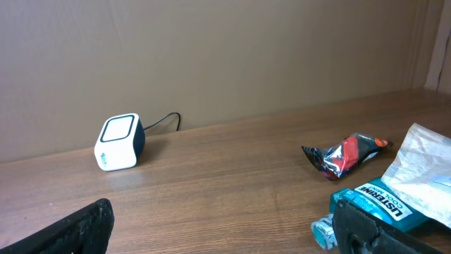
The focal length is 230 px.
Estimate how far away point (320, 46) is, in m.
0.57
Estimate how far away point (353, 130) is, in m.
0.48
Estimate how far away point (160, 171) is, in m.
0.48
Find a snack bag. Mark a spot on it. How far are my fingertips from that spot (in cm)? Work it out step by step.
Where the fingertips would meet: pixel (222, 210), depth ≈ 9.5 cm
Snack bag: pixel (335, 159), depth ≈ 37.7 cm
Forward = object depth - fingertip depth = 37.7 - 9.5 = 28.2 cm
Right of the fingertips ≈ 18.6 cm
Down from the fingertips ≈ 2.1 cm
Distance = √(forward² + right² + down²) = √(28.2² + 18.6² + 2.1²) = 33.8 cm
